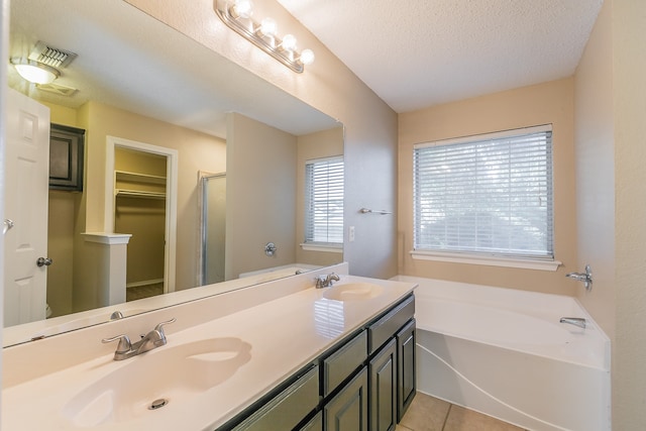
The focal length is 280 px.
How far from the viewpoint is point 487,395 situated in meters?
1.82

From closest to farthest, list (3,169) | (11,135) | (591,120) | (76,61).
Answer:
(3,169)
(11,135)
(76,61)
(591,120)

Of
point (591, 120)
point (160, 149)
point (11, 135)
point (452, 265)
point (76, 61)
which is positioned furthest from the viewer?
point (452, 265)

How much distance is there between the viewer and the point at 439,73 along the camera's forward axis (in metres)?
2.21

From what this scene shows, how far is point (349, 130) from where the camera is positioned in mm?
2156

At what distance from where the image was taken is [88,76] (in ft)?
3.01

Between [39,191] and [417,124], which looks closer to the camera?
[39,191]

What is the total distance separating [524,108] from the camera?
241 cm

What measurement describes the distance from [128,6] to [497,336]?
3.09 meters

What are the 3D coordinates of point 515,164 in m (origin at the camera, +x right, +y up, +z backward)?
(1.69, 0.45, -2.47)

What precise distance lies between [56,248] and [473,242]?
2.87 metres

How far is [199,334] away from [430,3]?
195cm

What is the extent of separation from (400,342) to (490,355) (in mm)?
675

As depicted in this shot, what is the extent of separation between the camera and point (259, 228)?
5.08ft

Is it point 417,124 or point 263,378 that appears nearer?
point 263,378

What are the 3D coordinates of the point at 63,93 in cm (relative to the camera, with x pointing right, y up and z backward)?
(-78, 37, -85)

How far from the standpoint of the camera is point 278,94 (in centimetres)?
156

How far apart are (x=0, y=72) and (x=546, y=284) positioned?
10.1ft

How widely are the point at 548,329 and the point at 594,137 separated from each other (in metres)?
1.43

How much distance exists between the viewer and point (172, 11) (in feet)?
3.51

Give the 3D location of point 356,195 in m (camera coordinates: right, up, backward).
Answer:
(0.27, 0.16, -2.23)

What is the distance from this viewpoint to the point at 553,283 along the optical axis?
7.54 feet

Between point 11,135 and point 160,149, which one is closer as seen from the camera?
point 11,135
